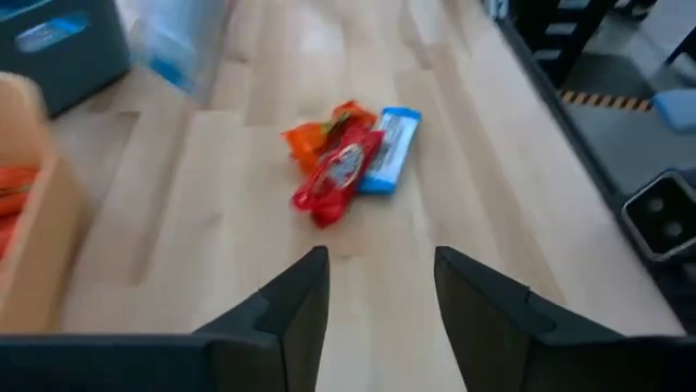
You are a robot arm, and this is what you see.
Q: The spot at x=233, y=48 and the spot at x=287, y=193: which one is nearer to the camera? Answer in JSON.
A: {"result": "spot at x=287, y=193"}
Q: Range to the spot at x=198, y=223, in cm? Answer in JSON.
A: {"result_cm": 23.3}
Q: distance from camera to the spot at x=355, y=21, in cm? Answer in JSON.
A: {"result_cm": 40.5}
Q: Estimate the distance that separates the spot at x=355, y=21 and the spot at x=234, y=271. (Unit: cm) Answer in JSON.
A: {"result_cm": 32.2}
Q: What's the spatial distance between the spot at x=296, y=213 and the spot at x=594, y=80, in cm? Answer in JSON.
A: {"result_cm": 218.6}
Q: how much farther is the spot at x=594, y=80 compared to the spot at x=296, y=213
(Unit: cm) Answer in JSON.
A: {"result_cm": 161.1}
Q: What depth does the camera see the spot at x=234, y=271 at, in cm? Answer in JSON.
A: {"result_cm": 21.4}
Q: What is the Euclidean distance between the spot at x=198, y=223 and the spot at x=233, y=48, in cm? Answer in JSON.
A: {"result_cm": 21.0}
